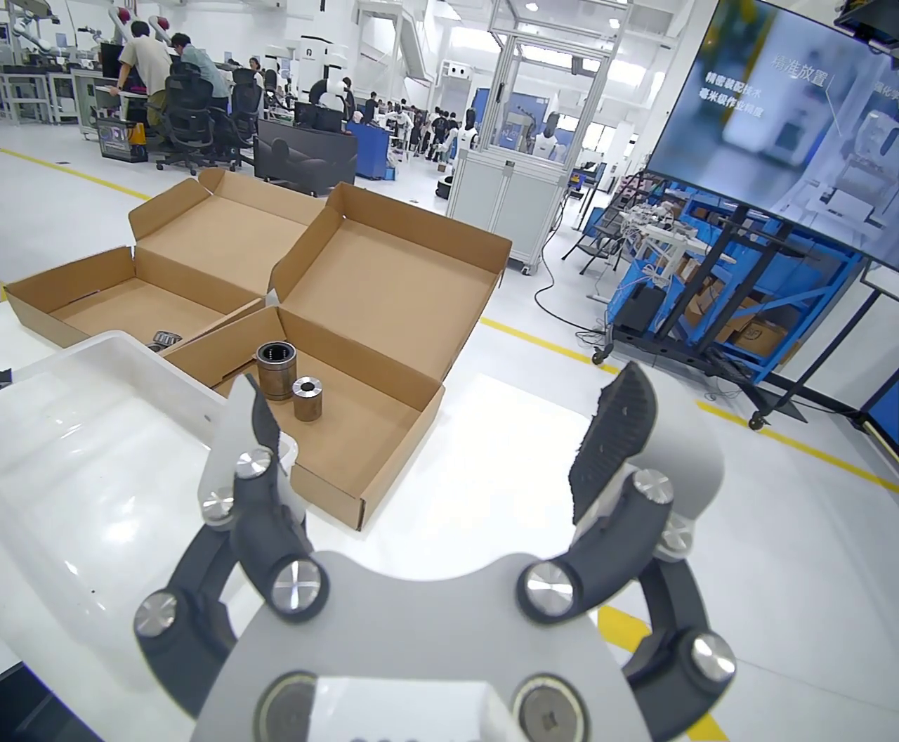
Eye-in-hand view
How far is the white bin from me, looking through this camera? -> Approx. 362 mm
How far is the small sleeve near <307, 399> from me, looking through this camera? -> Approx. 438 mm
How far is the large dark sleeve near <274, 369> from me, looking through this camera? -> Approx. 445 mm
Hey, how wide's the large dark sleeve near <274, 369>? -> Approx. 48 mm
